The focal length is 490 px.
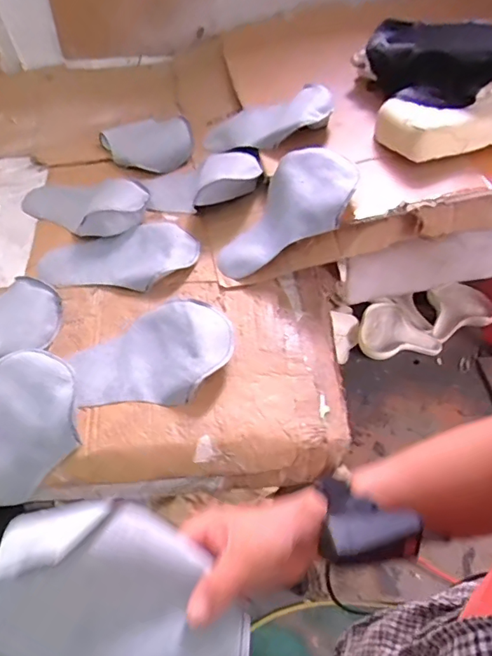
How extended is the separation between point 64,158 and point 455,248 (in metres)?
0.85

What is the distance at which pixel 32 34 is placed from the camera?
1349 millimetres

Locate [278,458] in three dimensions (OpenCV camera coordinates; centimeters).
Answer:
(4.4, 18.2, 67.5)

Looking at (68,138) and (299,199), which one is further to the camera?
(68,138)

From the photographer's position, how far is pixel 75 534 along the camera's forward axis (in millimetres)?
285

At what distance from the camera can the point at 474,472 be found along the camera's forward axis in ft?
1.23

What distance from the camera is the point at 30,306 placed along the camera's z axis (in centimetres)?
75.2

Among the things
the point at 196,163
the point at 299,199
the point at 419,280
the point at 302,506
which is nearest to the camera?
the point at 302,506

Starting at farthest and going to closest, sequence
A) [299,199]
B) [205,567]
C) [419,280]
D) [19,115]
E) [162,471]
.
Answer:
[19,115], [419,280], [299,199], [162,471], [205,567]

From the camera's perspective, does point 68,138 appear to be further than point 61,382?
Yes

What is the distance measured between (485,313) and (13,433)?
1483mm

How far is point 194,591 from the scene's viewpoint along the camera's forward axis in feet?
1.02

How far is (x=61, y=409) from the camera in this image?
2.137 ft

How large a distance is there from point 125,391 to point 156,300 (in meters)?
0.18

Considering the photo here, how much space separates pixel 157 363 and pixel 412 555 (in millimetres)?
473

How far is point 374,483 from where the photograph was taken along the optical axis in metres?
0.39

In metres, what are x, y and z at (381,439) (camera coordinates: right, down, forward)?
(0.375, 0.315, 1.387)

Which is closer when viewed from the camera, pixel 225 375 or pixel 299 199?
pixel 225 375

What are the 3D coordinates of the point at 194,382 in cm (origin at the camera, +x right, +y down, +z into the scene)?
(-7.3, 7.8, 68.6)

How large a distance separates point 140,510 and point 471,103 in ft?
2.85

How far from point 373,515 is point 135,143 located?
97.4cm

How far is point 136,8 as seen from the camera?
137.6cm

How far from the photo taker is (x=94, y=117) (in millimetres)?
1284
